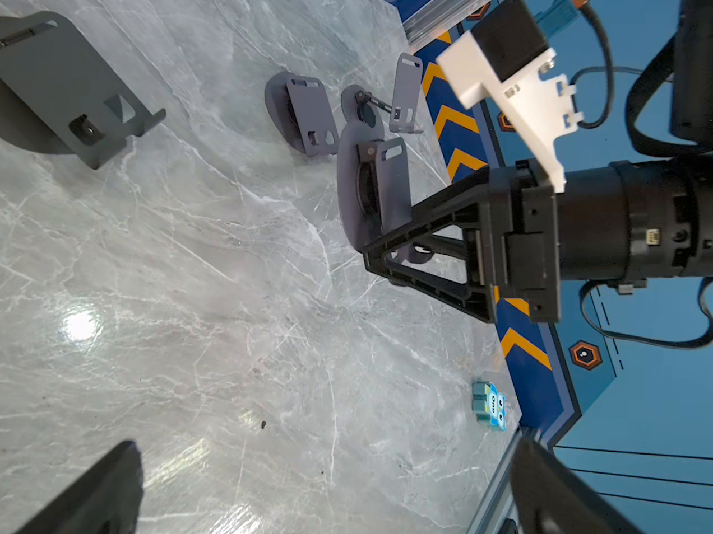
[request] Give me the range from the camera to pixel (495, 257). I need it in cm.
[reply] The depth is 19.3 centimetres.
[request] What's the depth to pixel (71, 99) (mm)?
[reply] Roughly 204 millimetres.
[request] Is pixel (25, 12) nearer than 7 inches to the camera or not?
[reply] no
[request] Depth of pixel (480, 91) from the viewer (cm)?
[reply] I'd estimate 19.9 centimetres.
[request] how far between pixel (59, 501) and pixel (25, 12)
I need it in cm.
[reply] roughly 28.0 centimetres
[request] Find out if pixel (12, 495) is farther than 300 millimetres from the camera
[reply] no
